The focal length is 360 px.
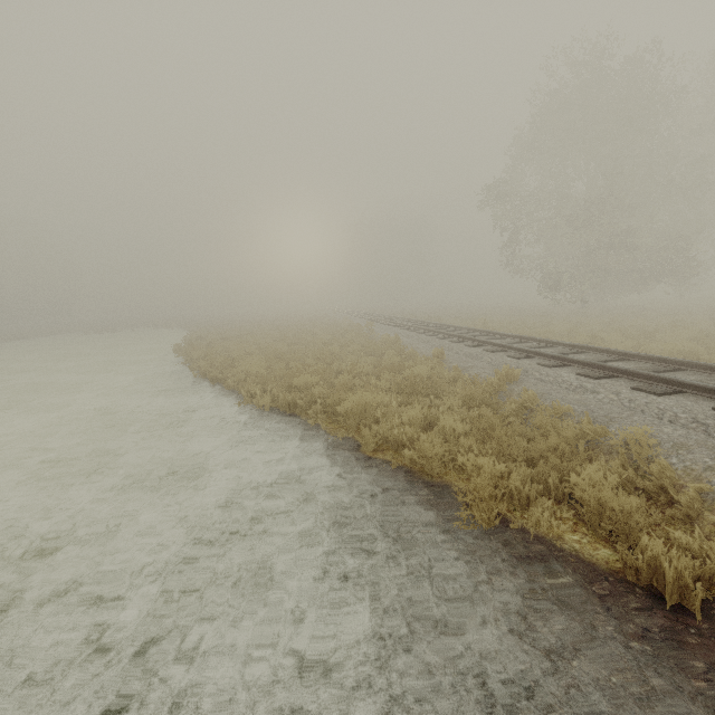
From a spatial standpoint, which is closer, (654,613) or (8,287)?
(654,613)

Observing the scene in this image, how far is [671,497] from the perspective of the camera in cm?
380

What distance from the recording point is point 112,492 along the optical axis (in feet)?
18.2

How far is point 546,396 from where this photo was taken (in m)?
6.56

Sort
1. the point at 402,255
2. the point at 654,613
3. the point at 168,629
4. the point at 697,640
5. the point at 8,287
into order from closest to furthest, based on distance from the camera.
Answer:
the point at 697,640 < the point at 654,613 < the point at 168,629 < the point at 8,287 < the point at 402,255

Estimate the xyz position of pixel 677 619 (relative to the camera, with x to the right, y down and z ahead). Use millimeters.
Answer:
(2427, 1987, 2711)

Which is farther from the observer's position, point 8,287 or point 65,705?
point 8,287

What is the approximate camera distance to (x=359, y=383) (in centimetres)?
913

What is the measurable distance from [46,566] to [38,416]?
326 inches

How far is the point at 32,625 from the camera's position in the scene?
10.8ft

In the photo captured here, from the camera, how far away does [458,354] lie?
11.3 meters

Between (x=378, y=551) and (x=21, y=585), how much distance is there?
380 cm

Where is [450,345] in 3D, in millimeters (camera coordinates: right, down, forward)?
(3256, -409, 12477)

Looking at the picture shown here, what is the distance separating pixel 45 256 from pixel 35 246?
8.68 ft

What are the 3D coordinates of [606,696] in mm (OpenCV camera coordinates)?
(1593, 2173, 2291)

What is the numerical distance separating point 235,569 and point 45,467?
547 centimetres

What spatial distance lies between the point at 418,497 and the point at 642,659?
7.93 ft

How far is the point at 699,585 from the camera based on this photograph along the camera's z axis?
2652 millimetres

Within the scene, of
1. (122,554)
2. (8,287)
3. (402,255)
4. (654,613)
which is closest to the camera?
(654,613)

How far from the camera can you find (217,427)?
782 cm

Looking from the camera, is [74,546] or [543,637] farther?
[74,546]

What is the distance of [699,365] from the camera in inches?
271
